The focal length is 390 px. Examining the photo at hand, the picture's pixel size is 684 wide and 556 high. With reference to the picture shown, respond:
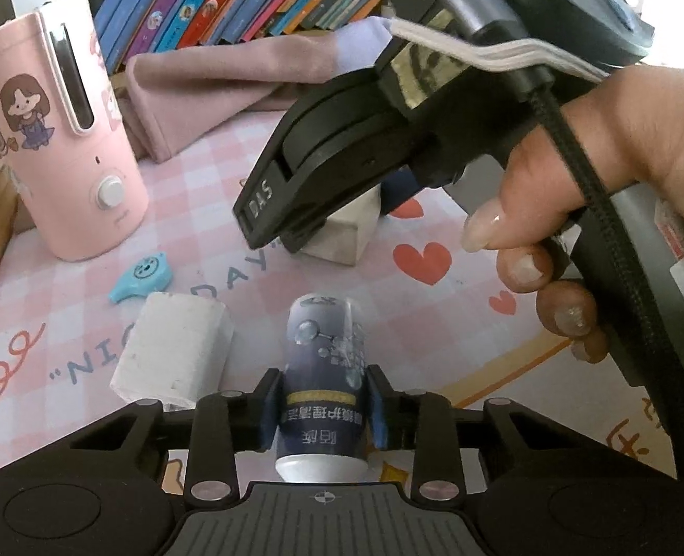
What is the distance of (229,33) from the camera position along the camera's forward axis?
1.322 ft

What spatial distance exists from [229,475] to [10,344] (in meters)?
0.217

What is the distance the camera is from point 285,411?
12.3 cm

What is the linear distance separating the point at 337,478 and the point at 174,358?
8.5 cm

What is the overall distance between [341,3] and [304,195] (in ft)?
1.561

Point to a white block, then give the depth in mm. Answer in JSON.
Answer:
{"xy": [174, 350], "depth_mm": 152}

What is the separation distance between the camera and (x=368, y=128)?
0.275ft

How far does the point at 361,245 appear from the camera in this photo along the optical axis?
0.215 metres

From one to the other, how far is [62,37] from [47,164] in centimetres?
7.4

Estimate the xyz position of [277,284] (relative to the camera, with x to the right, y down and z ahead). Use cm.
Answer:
(-3.5, 0.3, 21.1)

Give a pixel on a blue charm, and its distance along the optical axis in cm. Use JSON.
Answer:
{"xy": [142, 278], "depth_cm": 20.1}

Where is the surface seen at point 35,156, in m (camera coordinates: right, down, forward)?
(-0.170, -0.069, 0.160)

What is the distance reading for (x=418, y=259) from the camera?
0.224 metres

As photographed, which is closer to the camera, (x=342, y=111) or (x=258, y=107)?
(x=342, y=111)

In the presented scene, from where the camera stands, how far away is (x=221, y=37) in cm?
40.3

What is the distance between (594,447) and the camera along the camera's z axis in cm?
6.5

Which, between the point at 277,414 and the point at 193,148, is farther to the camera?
the point at 193,148

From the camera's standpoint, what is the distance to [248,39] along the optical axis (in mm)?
419

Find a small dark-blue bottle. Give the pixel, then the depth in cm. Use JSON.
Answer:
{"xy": [322, 366], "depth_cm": 12.8}

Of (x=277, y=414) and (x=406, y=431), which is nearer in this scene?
(x=406, y=431)
